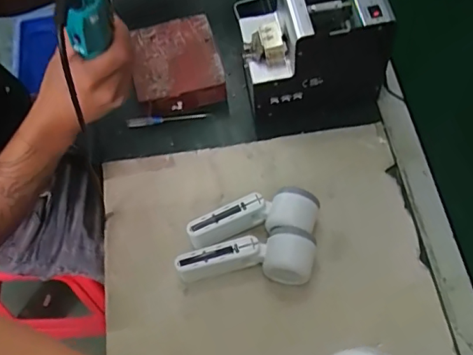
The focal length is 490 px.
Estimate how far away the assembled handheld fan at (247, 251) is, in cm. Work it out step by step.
Opposite edges: (177, 257), (315, 256)
True size parallel to the image plane ≈ 16.7 cm
Size in the image = √((315 − 177)² + (257 − 256)²) = 138 px
Depth = focal length × true size ÷ size in the image = 490 × 16.7 ÷ 138 = 59.3 cm
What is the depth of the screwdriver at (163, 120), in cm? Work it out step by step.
Opposite edges: (126, 125), (210, 114)
True size parallel to the image plane ≈ 12.5 cm
Size in the image = √((210 − 126)² + (125 − 114)²) = 85 px
Depth = focal length × true size ÷ size in the image = 490 × 12.5 ÷ 85 = 72.1 cm
